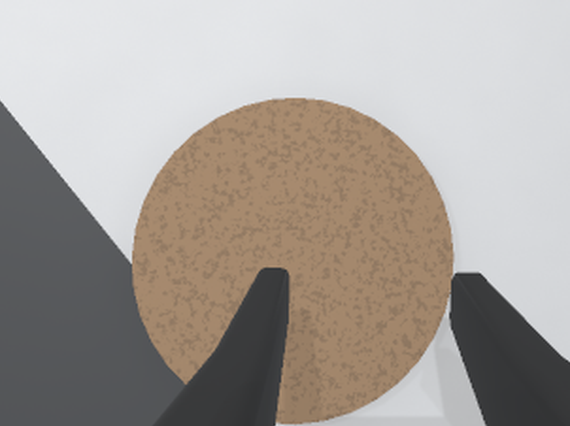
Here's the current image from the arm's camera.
[request] What's the depth to the coaster at (312, 223)?
[reply] Approximately 20.9 cm.
[request] What is the distance between the surface at (316, 360) and the coaster at (312, 223), measured point to point?
[reply] Approximately 4.1 cm.
[request] Tell me the distance from the viewpoint to the surface at (217, 61).
[reply] Approximately 21.1 cm.
[request] Tell me how far into the scene the surface at (421, 166) sits, measured from the camera.
[reply] Approximately 21.0 cm.
[request] I want to know how far the surface at (244, 187) is from the surface at (217, 61).
[reply] Approximately 4.1 cm.
[request] how about the surface at (244, 187), is it farther than 45 cm from the camera
True or false?
[reply] False.
[request] How far is the surface at (316, 360) from where the picture was taken?
[reply] Approximately 21.0 cm.
[request] How far is the surface at (267, 144) away from the surface at (87, 223)?
[reply] Approximately 6.0 cm.
